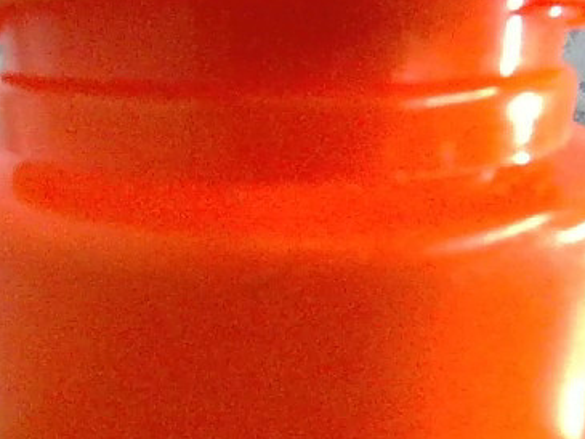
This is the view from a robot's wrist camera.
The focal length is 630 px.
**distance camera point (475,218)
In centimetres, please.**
Point (475,218) sits 4.6cm from the camera.

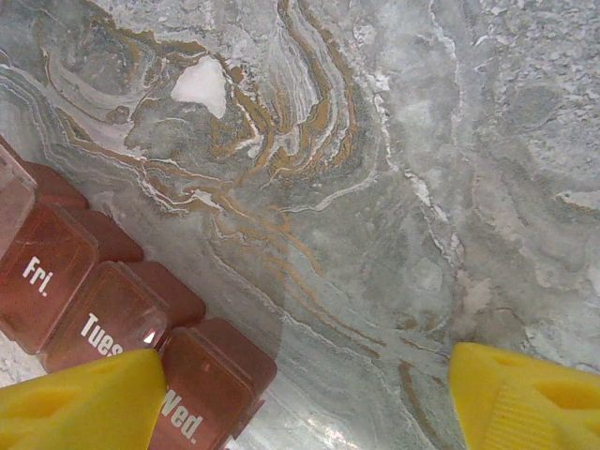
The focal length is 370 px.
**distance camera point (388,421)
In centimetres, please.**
Point (388,421) sits 10.1cm from the camera.

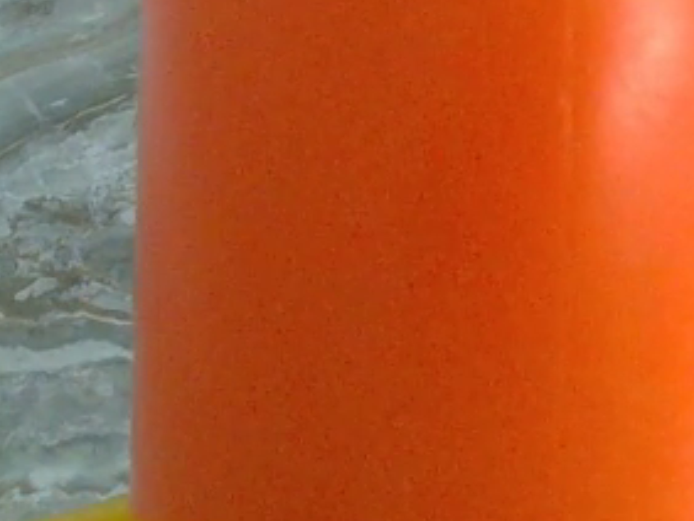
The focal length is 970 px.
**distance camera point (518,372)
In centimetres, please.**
Point (518,372) sits 5.1cm from the camera.

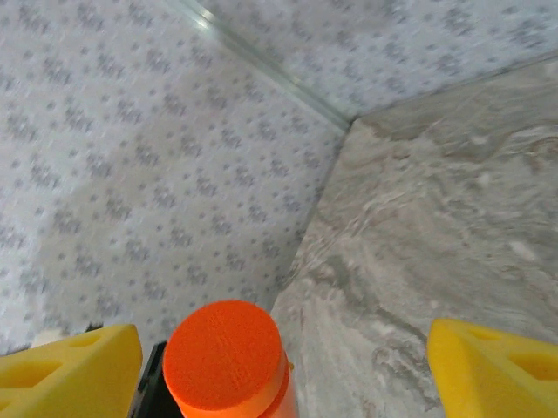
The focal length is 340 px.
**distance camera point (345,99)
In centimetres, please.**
Point (345,99) sits 76.7cm from the camera.

